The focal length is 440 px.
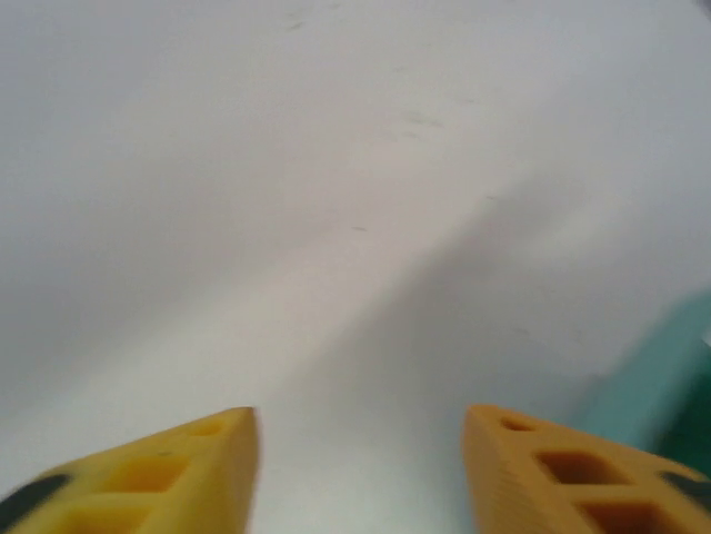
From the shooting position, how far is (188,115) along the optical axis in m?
0.287

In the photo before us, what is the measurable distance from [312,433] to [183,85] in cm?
24.0

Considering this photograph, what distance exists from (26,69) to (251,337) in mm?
223

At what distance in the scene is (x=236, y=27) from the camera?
0.315 meters

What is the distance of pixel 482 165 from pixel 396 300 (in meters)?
0.127

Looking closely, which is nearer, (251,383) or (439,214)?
(251,383)

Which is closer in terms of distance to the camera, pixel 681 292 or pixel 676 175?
pixel 681 292

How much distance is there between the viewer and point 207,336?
24.8 cm

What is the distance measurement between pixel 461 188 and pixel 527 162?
6.3cm

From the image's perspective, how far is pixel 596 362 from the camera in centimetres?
29.3

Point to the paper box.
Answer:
(667, 384)

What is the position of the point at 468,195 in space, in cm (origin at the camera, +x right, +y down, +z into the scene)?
(8.4, -5.1, 31.3)

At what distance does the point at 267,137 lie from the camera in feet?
0.964

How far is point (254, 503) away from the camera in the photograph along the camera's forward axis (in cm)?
22.8

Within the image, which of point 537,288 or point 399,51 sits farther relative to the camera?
point 399,51

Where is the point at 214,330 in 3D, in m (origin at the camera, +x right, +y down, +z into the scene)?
(-0.079, 0.037, 0.250)

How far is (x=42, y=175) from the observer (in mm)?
256

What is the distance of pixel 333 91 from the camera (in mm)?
315
